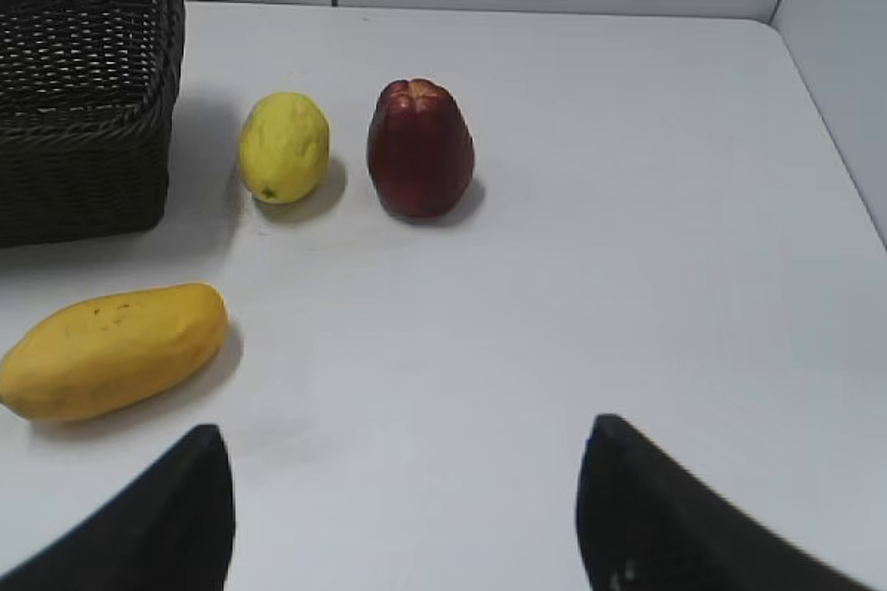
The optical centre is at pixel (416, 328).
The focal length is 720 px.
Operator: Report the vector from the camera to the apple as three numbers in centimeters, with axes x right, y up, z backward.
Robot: (0.3, 10.8, -45.7)
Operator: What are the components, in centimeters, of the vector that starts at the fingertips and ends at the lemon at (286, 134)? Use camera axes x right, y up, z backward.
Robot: (-8.2, 15.0, -34.5)
